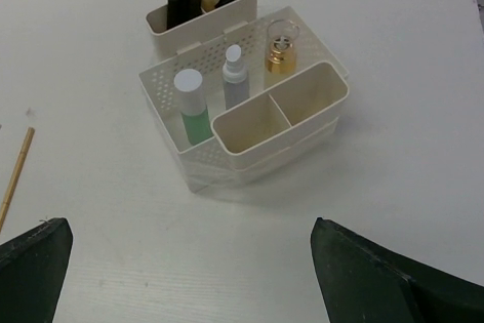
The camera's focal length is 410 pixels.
From the wrist camera view, how far is the grey bottle seen at (235, 80) from the fingertips? No need to be exact.
Answer: 13 inches
Estimate how far the amber bottle seen at (279, 51) sits to the left or right of the gripper tips. No need to be exact.
Answer: 4 inches to the right
Let me know the depth of the green bottle seen at (193, 116). No need to be exact.
Answer: 18 inches
